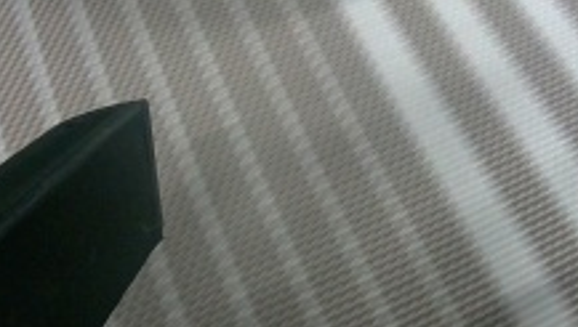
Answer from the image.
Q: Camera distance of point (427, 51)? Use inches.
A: 5.8 inches, roughly.
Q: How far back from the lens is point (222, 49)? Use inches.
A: Approximately 6.0 inches.
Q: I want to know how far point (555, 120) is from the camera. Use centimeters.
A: Looks like 13.5 centimeters.
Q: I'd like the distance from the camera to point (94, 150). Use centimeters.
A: Roughly 7.7 centimeters from the viewpoint.
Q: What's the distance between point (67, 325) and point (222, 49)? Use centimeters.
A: About 9.3 centimeters apart.
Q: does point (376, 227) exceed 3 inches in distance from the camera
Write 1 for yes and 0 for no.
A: 1
